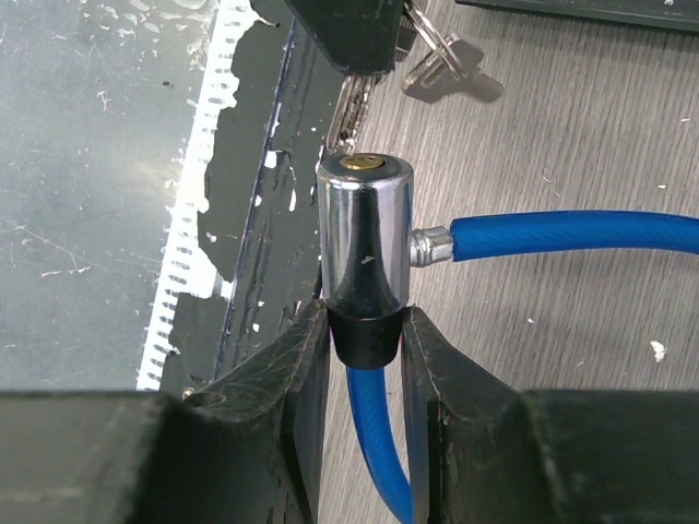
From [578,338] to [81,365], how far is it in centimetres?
36.8

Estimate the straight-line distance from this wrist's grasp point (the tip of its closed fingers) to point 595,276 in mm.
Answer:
154

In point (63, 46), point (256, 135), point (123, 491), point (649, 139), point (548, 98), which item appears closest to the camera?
point (123, 491)

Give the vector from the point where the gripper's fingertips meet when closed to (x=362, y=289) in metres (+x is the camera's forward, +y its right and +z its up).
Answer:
(-0.027, -0.002, 0.010)

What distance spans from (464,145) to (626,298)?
121mm

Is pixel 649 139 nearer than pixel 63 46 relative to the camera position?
Yes

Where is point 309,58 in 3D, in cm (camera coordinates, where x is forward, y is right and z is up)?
(31.4, -2.6, 13.5)

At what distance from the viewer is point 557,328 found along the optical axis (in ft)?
0.811

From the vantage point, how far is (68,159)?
0.402 metres

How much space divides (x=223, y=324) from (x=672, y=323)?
0.271 meters

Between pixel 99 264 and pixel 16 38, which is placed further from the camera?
pixel 16 38

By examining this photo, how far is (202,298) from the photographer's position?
34.1 cm

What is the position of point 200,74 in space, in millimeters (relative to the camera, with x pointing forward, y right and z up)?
(348, -108, 136)

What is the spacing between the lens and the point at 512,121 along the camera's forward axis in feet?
0.854

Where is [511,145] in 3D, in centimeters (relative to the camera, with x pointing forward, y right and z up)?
(26.0, 9.1, 6.5)

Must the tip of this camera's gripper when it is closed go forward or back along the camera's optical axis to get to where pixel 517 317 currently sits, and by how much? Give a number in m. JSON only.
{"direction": "forward", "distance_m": 0.107}

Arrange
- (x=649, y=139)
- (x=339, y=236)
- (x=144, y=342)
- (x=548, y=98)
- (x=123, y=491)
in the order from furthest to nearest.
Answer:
1. (x=144, y=342)
2. (x=548, y=98)
3. (x=649, y=139)
4. (x=339, y=236)
5. (x=123, y=491)

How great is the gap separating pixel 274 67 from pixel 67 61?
0.680 feet

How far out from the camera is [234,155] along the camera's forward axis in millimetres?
333

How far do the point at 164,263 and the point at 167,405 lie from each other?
33.9 cm

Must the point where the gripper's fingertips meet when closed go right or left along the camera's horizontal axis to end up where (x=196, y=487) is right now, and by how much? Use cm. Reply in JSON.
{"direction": "left", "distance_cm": 2.0}

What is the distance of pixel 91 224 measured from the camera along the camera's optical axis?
1.274 ft

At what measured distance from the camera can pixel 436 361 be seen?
96mm

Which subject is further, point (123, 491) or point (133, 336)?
point (133, 336)

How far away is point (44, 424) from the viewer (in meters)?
0.034

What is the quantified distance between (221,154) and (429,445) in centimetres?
30.1

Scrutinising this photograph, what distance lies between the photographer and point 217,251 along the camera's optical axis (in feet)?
1.105
